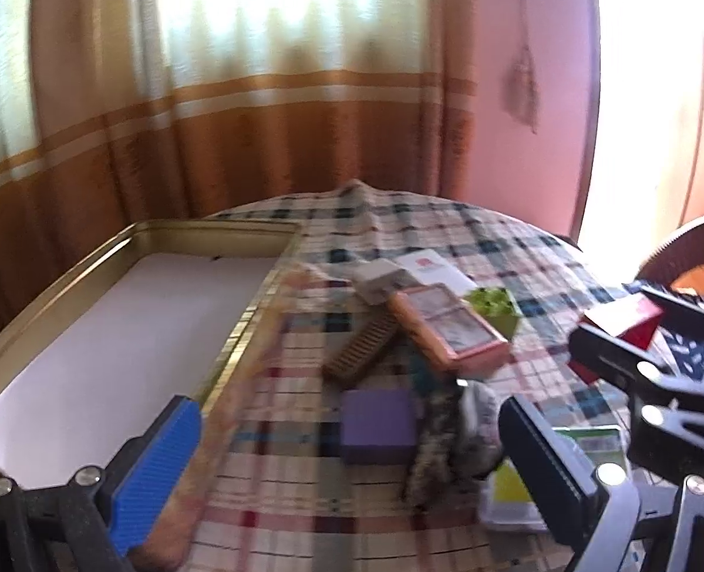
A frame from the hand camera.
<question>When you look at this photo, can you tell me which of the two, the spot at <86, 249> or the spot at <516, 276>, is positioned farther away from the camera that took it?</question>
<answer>The spot at <86, 249>, by depth.</answer>
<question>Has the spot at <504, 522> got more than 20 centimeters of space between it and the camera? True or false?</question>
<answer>false</answer>
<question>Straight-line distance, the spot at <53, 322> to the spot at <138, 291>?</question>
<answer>approx 9.1 centimeters</answer>
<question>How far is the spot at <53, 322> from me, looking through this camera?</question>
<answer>22.3 centimeters from the camera.</answer>
